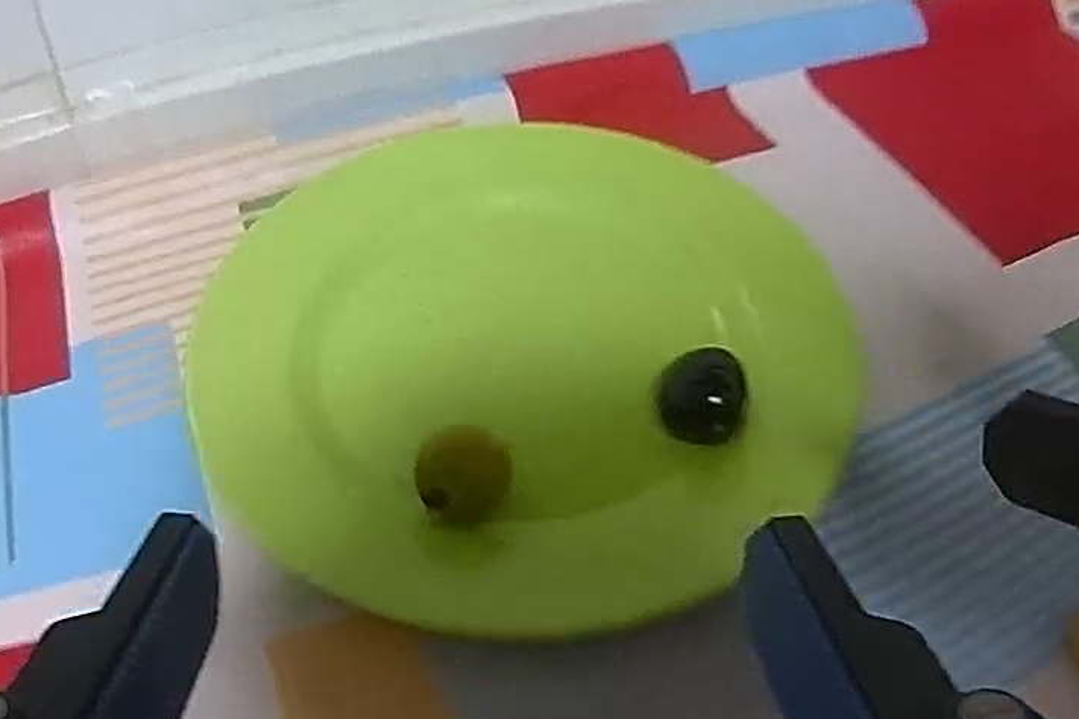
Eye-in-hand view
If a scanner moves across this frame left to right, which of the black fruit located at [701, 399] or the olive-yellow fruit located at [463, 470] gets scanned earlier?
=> the olive-yellow fruit
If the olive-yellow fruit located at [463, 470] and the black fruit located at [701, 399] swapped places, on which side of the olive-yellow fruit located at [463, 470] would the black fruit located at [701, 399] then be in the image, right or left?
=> left
